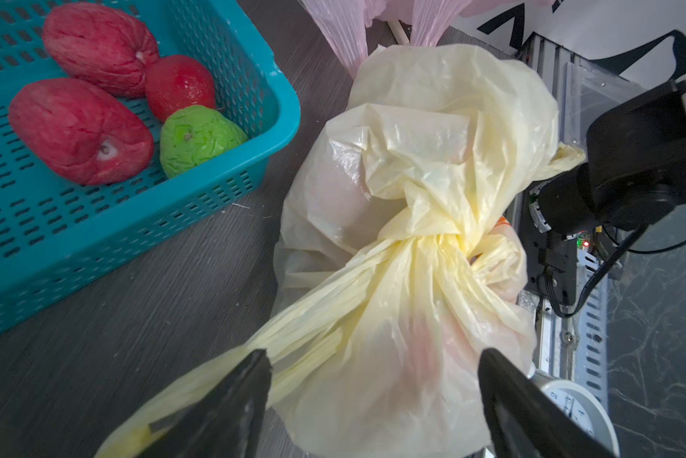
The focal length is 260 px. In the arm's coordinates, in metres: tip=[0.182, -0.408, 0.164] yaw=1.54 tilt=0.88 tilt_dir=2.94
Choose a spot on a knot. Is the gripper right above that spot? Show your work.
Knot: at (429, 242)
Where the gripper would land: (357, 359)
Offset right in the picture ≈ 0.030 m
Offset up in the picture ≈ 0.048 m
Picture right, in the arm's axes = (cos(yaw), sin(yaw)) = (cos(1.54), sin(1.54)) = (0.031, 1.000)
Picture up, in the arm's axes = (-sin(yaw), cos(yaw)) = (-1.000, 0.031)
Move = offset right × picture right + offset up × picture up = 0.030 × (0.031, 1.000) + 0.048 × (-1.000, 0.031) = (-0.047, 0.031) m
Goal = tip + move = (0.182, -0.408) + (-0.047, 0.031) = (0.135, -0.377) m
Length of the move = √((-0.047)² + 0.031²) = 0.056 m
Lined up (within 0.02 m)? 0.056 ≥ 0.02, so no
